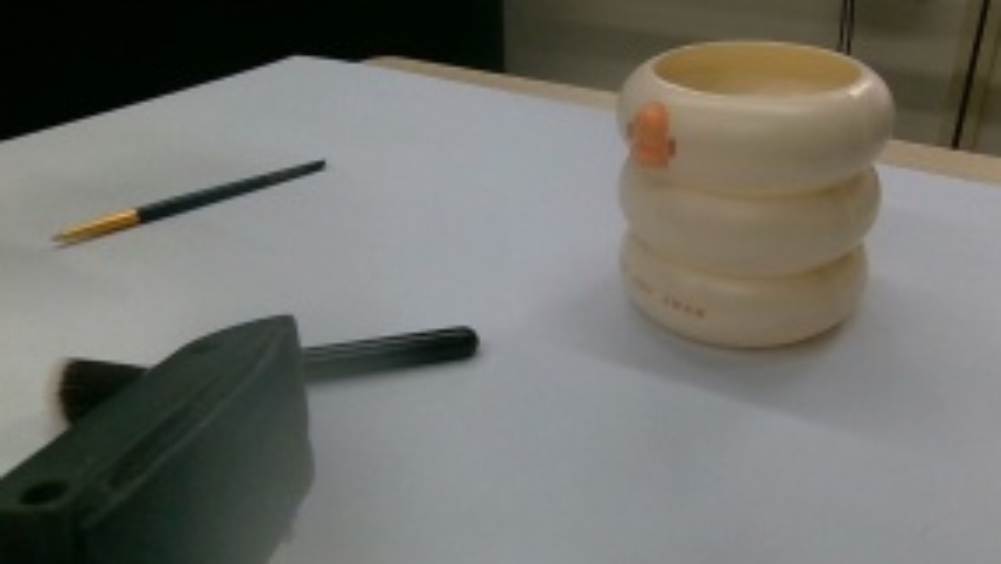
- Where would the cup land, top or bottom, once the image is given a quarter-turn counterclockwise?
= top
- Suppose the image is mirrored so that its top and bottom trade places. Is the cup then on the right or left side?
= right
